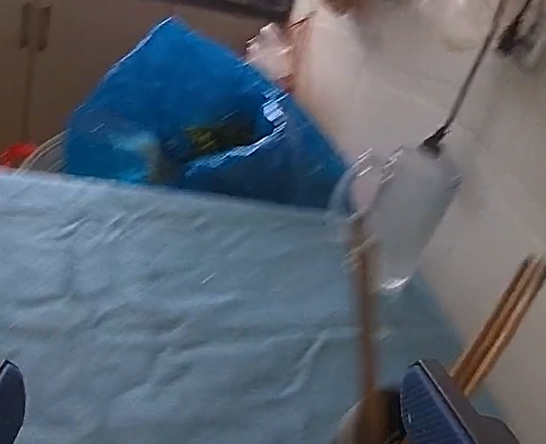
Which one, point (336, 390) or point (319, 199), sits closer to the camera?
point (336, 390)

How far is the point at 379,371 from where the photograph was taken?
47.9 centimetres

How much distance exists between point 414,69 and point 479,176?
0.262 m

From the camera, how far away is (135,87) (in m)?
0.760

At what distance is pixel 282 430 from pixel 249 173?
0.382m

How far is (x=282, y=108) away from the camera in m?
0.797

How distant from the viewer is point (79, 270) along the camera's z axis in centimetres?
45.7

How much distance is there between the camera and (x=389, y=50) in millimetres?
949

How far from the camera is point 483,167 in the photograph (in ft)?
2.312

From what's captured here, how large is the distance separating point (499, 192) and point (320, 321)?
1.125ft

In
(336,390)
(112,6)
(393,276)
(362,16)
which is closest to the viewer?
(336,390)

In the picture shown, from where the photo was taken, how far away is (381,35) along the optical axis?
0.979 m

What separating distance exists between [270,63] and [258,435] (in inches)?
40.95

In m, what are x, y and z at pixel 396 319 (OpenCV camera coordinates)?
(0.138, 0.107, 0.555)

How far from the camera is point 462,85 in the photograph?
75.4 centimetres

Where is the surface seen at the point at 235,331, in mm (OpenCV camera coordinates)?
(-33, 99, 463)

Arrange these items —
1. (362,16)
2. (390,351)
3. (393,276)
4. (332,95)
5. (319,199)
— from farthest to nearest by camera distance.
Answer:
(332,95)
(362,16)
(319,199)
(393,276)
(390,351)

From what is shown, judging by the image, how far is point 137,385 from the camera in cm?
37.8

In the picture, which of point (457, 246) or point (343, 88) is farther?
point (343, 88)

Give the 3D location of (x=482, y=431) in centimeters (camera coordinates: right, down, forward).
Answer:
(4.0, 3.9, 8.7)

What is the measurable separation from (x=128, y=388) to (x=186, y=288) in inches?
5.28

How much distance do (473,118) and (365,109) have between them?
1.068 feet
